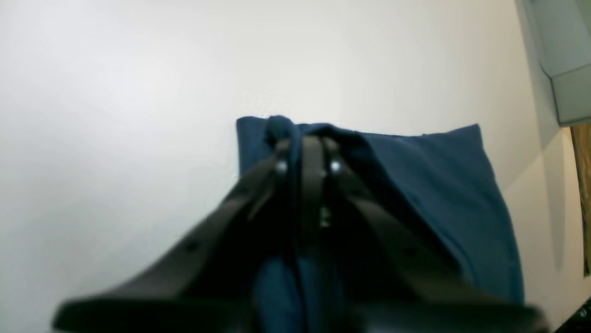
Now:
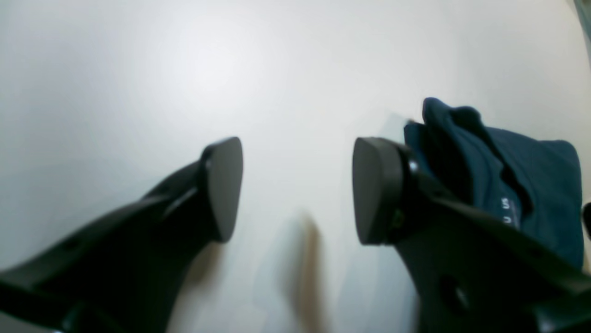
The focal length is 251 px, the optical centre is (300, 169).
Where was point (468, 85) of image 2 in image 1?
[363, 85]
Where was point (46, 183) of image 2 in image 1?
out of view
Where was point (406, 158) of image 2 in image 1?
on the gripper
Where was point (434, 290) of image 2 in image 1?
on the gripper
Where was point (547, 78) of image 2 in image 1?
[455, 57]
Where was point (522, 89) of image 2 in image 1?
[428, 75]
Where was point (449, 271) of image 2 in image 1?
on the gripper
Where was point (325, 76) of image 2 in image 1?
[136, 118]
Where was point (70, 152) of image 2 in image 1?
out of view
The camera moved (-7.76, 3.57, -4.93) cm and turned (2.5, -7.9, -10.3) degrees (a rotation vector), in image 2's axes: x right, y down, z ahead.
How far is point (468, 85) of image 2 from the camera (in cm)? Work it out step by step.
Match in image 1: (363, 85)
Lens distortion: small
With the camera's turn undone = (363, 85) rotated by (-2.5, 7.9, 10.3) degrees = (414, 109)
Parallax in x = 414 - 468 = -54 px
Pixels from centre = 414 - 300 = 114 px
Depth = (focal length * move right - pixels from centre * move ahead) / parallax = (251 * (-7.76) - 114 * (-4.93)) / (-54) = (-1947.76 - (-562.02)) / (-54) = -1385.74 / (-54) = 25.7 cm
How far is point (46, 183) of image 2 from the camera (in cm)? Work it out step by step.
Match in image 1: out of view, so can't triangulate
Depth by eye ≈ 11.7 cm
